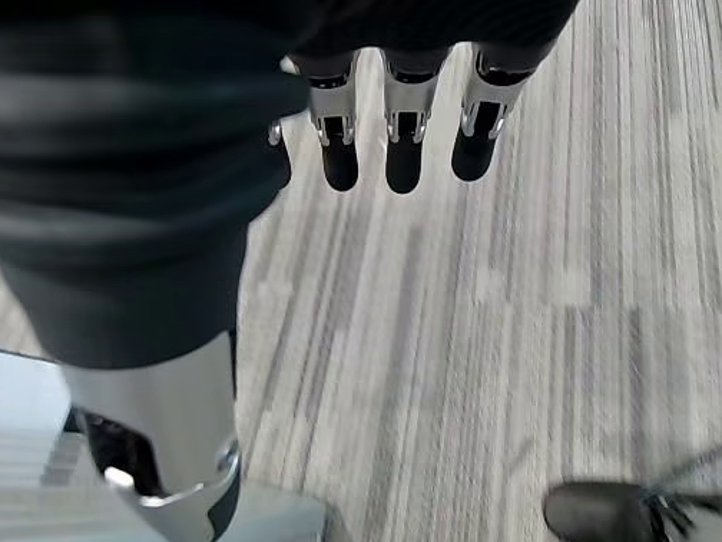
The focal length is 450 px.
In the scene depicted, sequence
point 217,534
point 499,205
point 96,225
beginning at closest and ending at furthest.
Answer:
point 96,225
point 217,534
point 499,205

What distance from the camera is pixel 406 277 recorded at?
64.2 cm

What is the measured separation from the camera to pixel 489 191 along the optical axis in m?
0.645

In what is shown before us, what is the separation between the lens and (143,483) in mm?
66

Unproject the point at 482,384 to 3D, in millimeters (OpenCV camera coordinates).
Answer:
(149, 141, 551)

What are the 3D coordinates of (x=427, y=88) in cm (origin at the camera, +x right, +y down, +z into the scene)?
(2.1, -5.8, 14.7)

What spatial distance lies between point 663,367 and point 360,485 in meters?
0.379

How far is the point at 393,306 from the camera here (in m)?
0.633

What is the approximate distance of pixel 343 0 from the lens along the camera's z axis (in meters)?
0.064

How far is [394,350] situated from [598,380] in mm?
246

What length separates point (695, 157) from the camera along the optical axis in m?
0.567

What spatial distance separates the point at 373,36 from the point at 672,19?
0.782 meters

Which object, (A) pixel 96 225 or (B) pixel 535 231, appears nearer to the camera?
(A) pixel 96 225

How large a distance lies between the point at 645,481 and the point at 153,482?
0.543 m

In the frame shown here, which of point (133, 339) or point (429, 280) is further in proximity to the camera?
point (429, 280)

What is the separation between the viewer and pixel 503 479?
504 millimetres

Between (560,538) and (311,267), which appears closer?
(560,538)

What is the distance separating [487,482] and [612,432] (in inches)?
5.79

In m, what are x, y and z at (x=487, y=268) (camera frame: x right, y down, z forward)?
(0.170, -0.003, 0.604)

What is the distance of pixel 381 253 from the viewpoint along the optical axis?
0.672m

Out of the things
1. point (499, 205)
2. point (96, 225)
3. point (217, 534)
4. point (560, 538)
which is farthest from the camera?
point (499, 205)

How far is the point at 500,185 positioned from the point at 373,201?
19.2 centimetres

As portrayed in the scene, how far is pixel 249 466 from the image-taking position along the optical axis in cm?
62.8
